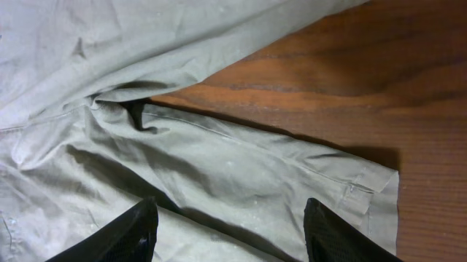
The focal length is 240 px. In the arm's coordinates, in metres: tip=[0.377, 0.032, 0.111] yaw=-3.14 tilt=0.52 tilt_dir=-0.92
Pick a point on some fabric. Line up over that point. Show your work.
Fabric: pixel (99, 151)
Spot straight below the gripper: (276, 166)
Error right in the image ≈ -0.206 m
Error up in the image ≈ 0.004 m
Image right, in the arm's axes = (cos(yaw), sin(yaw)) = (cos(-3.14), sin(-3.14)) = (-1.000, -0.002)
Image up, in the arm's axes = (-sin(yaw), cos(yaw)) = (0.002, -1.000)
Move = error right × image right + error up × image up = -0.206 × (-1.000, -0.002) + 0.004 × (0.002, -1.000) = (0.206, -0.004) m
Goal = tip + move = (0.377, 0.032) + (0.206, -0.004) = (0.583, 0.028) m
Length of the move = √(0.206² + (-0.004)²) = 0.206 m
Lined up already (within 0.02 m)? 0.206 ≥ 0.02, so no
